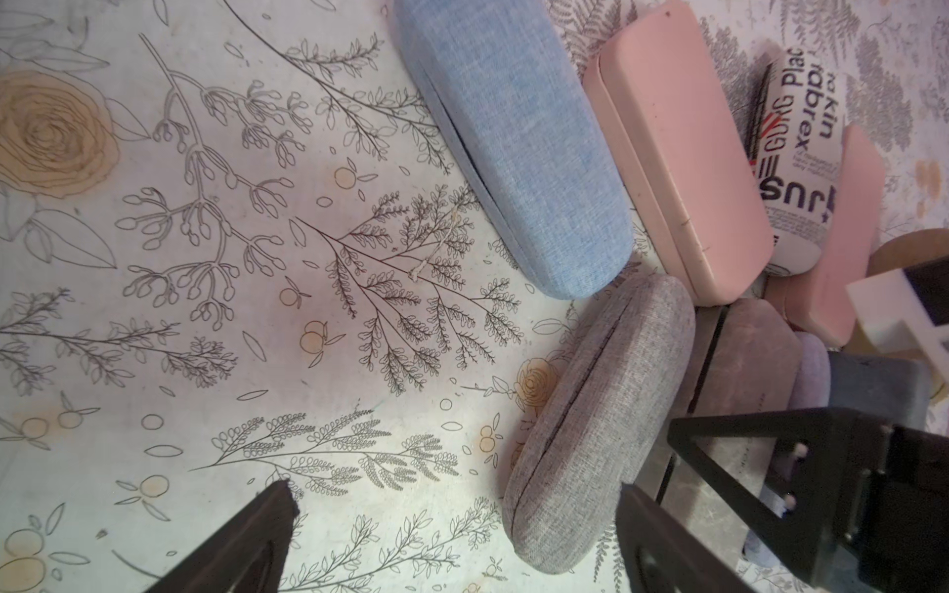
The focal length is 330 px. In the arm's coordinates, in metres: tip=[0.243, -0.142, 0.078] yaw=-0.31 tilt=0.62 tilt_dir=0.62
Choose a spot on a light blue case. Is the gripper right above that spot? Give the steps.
Light blue case: at (492, 72)
Going straight down, the gripper lands at: (406, 419)
Offset right in the image ≈ 0.028 m
Offset up in the image ≈ 0.143 m
Image right, in the arm's axes = (cos(yaw), sin(yaw)) = (cos(-0.31), sin(-0.31)) = (0.952, -0.305)
Image up, in the arm's axes = (-sin(yaw), cos(yaw)) = (0.305, 0.952)
Move = offset right * image right + offset up * image up = 0.028 * (0.952, -0.305) + 0.143 * (0.305, 0.952) = (0.070, 0.128) m
Goal = tip + move = (0.243, -0.142) + (0.070, 0.128) = (0.313, -0.014) m
Length of the move = sqrt(0.070^2 + 0.128^2) = 0.146 m
Lined up (within 0.02 m)? 0.146 >= 0.02, so no
